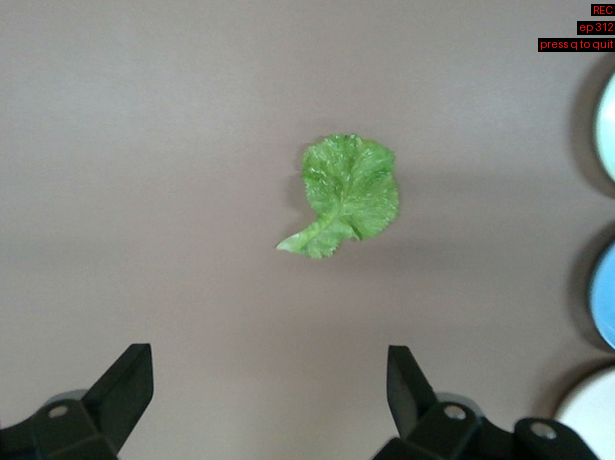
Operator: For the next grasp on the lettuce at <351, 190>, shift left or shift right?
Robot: right
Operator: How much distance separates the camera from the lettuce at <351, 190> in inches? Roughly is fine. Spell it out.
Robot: eighteen inches
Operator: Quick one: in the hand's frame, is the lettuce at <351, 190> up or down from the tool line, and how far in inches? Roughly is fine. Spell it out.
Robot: up three inches
